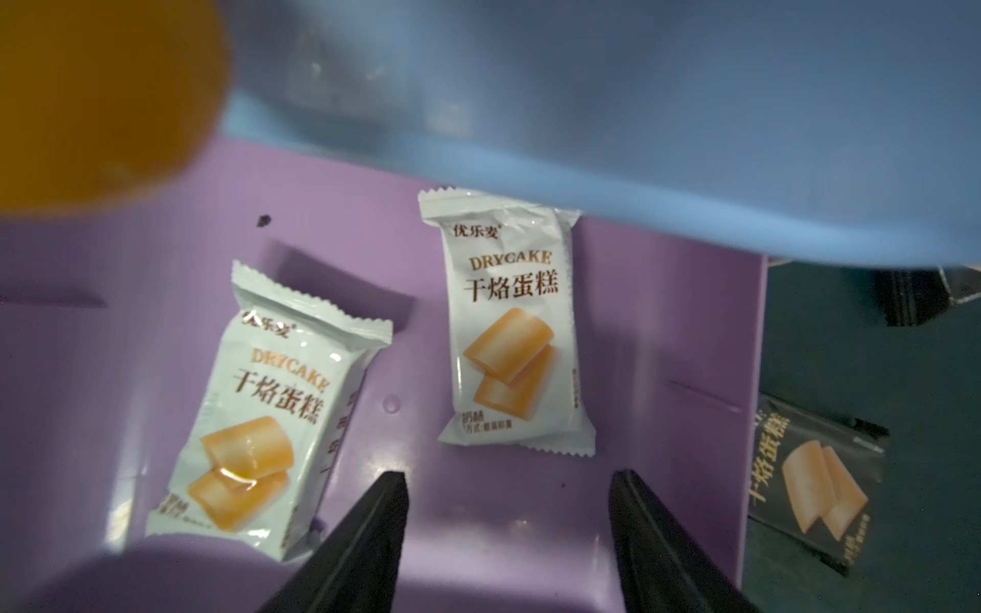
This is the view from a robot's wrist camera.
To bring the tool in line with the purple drawer near [133, 345], nudge it left.
Looking through the wrist camera, the vertical separation between the gripper's forward line and the purple drawer near [133, 345] is 0.02 meters up.
